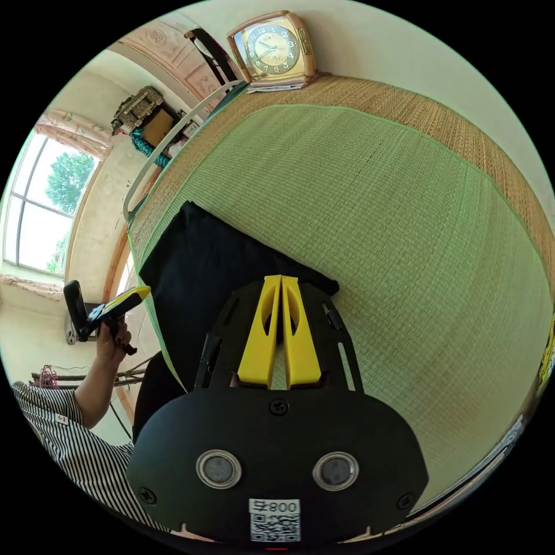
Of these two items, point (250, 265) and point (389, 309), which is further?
point (250, 265)

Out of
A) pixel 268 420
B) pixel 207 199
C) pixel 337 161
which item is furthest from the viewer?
pixel 207 199

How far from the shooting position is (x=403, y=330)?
105mm

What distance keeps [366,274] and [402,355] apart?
0.243ft

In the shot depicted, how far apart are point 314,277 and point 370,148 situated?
173mm

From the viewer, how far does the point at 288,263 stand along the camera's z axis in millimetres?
149

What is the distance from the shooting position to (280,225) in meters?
0.164

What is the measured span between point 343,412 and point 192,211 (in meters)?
0.265

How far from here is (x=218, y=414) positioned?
0.041m

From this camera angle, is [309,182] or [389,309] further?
[309,182]

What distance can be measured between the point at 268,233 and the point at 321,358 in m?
0.136

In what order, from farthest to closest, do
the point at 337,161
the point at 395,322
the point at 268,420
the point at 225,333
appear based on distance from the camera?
the point at 337,161 → the point at 395,322 → the point at 225,333 → the point at 268,420

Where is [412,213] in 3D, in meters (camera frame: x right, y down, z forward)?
(0.123, -0.065, 0.112)

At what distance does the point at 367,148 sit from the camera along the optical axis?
0.447 feet

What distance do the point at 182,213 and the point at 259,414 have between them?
268 mm

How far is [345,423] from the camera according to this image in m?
0.038

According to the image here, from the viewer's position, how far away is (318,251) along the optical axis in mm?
144

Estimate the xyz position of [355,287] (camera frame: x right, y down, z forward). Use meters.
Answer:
(0.062, 0.004, 0.127)

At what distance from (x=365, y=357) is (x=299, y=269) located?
0.095 m

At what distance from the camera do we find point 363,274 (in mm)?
125

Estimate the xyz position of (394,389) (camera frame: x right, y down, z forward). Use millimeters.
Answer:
(95, 89, 97)

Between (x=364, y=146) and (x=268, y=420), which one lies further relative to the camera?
(x=364, y=146)

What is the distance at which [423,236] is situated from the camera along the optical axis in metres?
0.107
